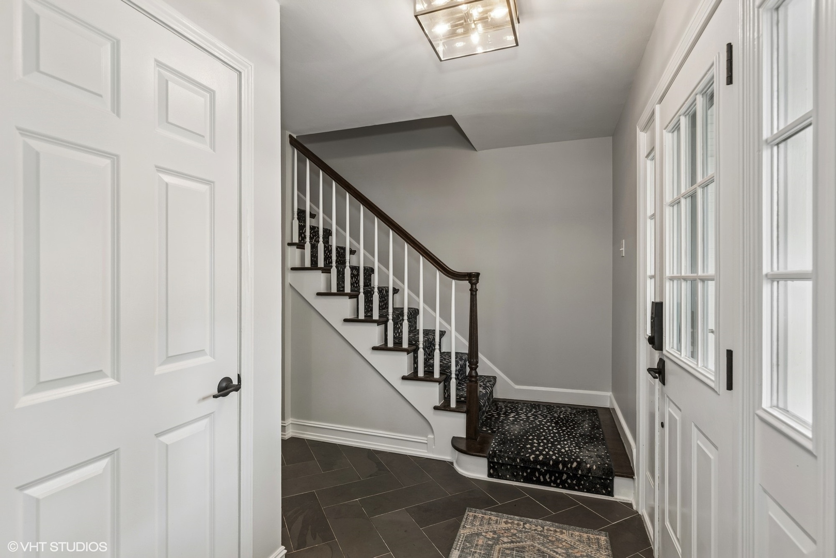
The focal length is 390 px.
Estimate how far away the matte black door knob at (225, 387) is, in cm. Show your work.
Edges: (213, 395), (240, 389)
True size ≈ 9.2 cm
Apparent size = √((240 − 213)² + (395 − 389)²) = 28 px
Distance = focal length × true size ÷ apparent size = 390 × 9.2 ÷ 28 = 128.1 cm
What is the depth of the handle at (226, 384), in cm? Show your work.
Edges: (213, 395), (240, 389)
True size ≈ 9.2 cm
Apparent size = √((240 − 213)² + (395 − 389)²) = 28 px
Distance = focal length × true size ÷ apparent size = 390 × 9.2 ÷ 28 = 128.1 cm
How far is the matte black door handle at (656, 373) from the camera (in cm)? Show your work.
Edges: (661, 357), (661, 384)
True size ≈ 11.3 cm
Apparent size = 384 − 357 = 27 px
Distance = focal length × true size ÷ apparent size = 390 × 11.3 ÷ 27 = 163.2 cm
